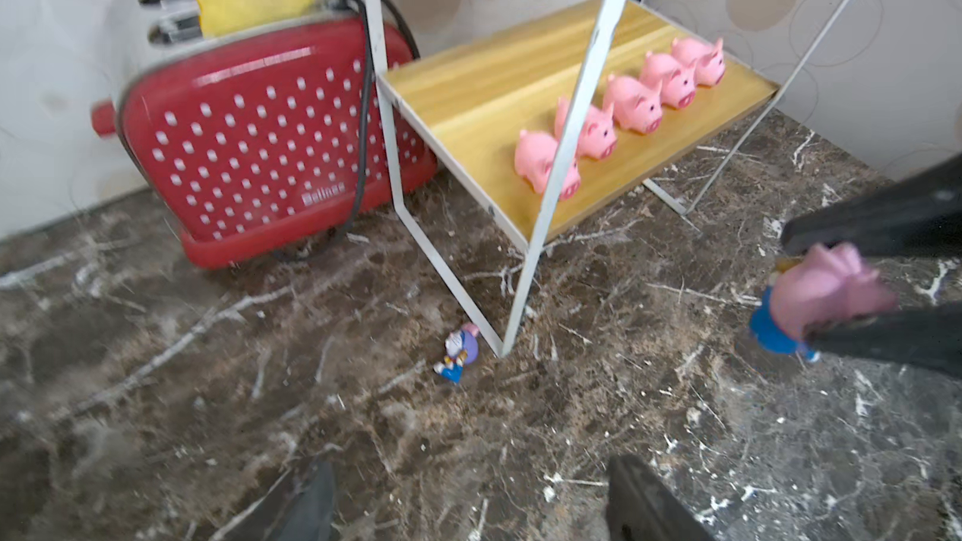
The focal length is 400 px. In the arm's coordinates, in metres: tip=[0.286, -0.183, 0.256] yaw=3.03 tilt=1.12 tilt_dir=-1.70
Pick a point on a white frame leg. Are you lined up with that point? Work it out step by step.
White frame leg: at (556, 188)
Where the gripper would land if lowered straight down: (457, 538)
Error right in the image ≈ 0.047 m
Error up in the image ≈ 0.130 m
Image right, in the arm's axes = (cos(yaw), sin(yaw)) = (cos(3.03), sin(3.03)) = (-0.994, 0.111)
Image up, in the arm's axes = (-sin(yaw), cos(yaw)) = (-0.111, -0.994)
Move = error right × image right + error up × image up = 0.047 × (-0.994, 0.111) + 0.130 × (-0.111, -0.994) = (-0.061, -0.124) m
Target = tip + move = (0.286, -0.183) + (-0.061, -0.124) = (0.225, -0.307) m
Distance to move = √((-0.061)² + (-0.124)²) = 0.138 m
Lined up (within 0.02 m)? 0.138 ≥ 0.02, so no
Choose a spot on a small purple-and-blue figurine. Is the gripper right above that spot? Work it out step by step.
Small purple-and-blue figurine: at (460, 352)
Where the gripper would land if lowered straight down: (457, 538)
Error right in the image ≈ 0.000 m
Error up in the image ≈ 0.122 m
Image right, in the arm's axes = (cos(yaw), sin(yaw)) = (cos(3.03), sin(3.03)) = (-0.994, 0.111)
Image up, in the arm's axes = (-sin(yaw), cos(yaw)) = (-0.111, -0.994)
Move = error right × image right + error up × image up = 0.000 × (-0.994, 0.111) + 0.122 × (-0.111, -0.994) = (-0.014, -0.121) m
Target = tip + move = (0.286, -0.183) + (-0.014, -0.121) = (0.272, -0.304) m
Distance to move = √((-0.014)² + (-0.121)²) = 0.122 m
Lined up (within 0.02 m)? 0.122 ≥ 0.02, so no
